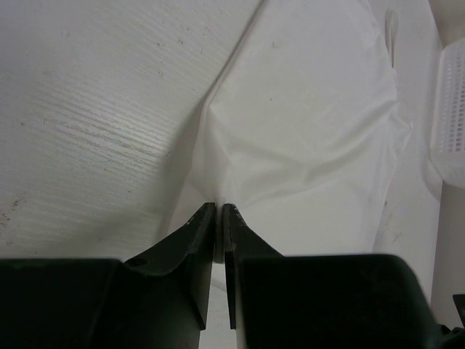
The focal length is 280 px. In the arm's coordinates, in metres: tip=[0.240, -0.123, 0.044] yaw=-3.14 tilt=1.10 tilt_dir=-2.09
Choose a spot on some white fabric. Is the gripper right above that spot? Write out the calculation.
White fabric: pixel (302, 136)
Spot straight below the gripper: (180, 206)
Gap right in the picture ≈ 0.133 m
Gap up in the picture ≈ 0.057 m
Picture right, in the arm's axes = (cos(yaw), sin(yaw)) = (cos(-3.14), sin(-3.14)) = (-1.000, -0.002)
Picture up, in the arm's axes = (-sin(yaw), cos(yaw)) = (0.002, -1.000)
Move = gap right * picture right + gap up * picture up = 0.133 * (-1.000, -0.002) + 0.057 * (0.002, -1.000) = (-0.133, -0.057) m
Goal = tip + move = (0.240, -0.123) + (-0.133, -0.057) = (0.107, -0.180) m
Length of the move = sqrt((-0.133)^2 + (-0.057)^2) = 0.145 m
Lined up (within 0.02 m)? 0.145 >= 0.02, so no
